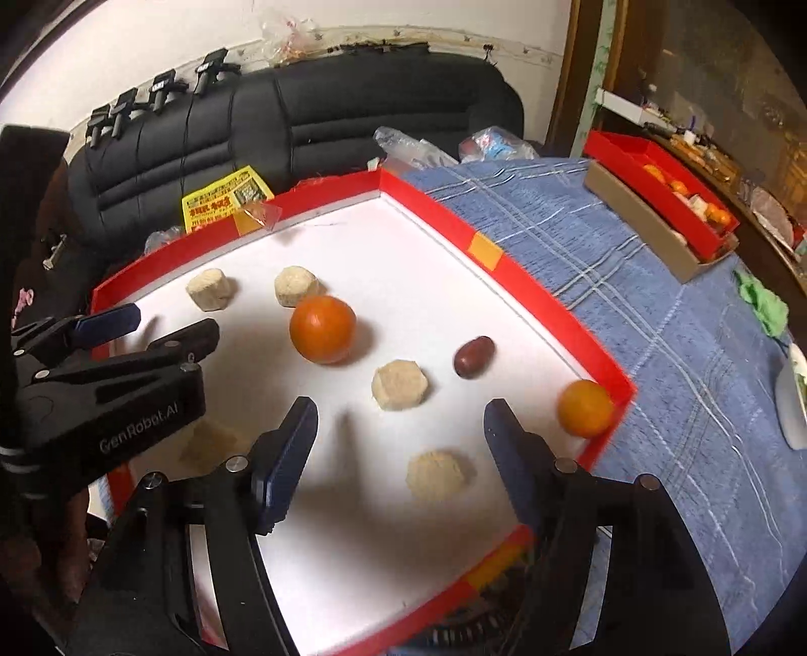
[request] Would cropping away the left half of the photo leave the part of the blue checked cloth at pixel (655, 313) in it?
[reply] Yes.
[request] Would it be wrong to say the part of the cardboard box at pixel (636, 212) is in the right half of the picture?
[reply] No.
